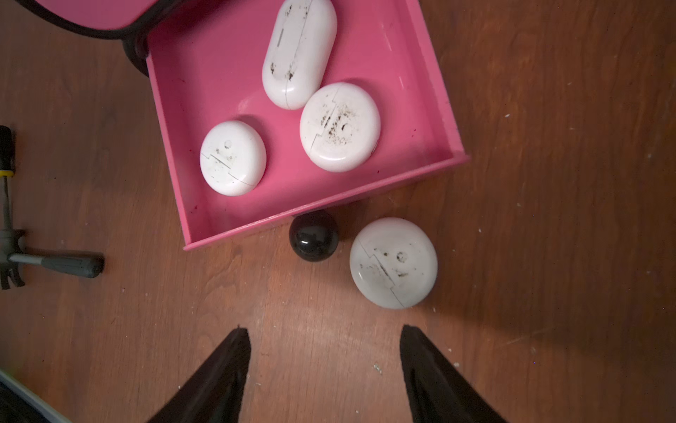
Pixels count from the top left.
<question>with the gripper stationary, does the white pebble-shaped plastic earphone case at x=393, y=254 need to move left to line up with it? Write 1 for yes and 0 for no.</question>
<answer>1</answer>
<question>Is the black knob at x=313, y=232 situated farther than 100 mm from the tips of the gripper's fingers, straight-line? Write 1 for yes and 0 for no.</question>
<answer>0</answer>
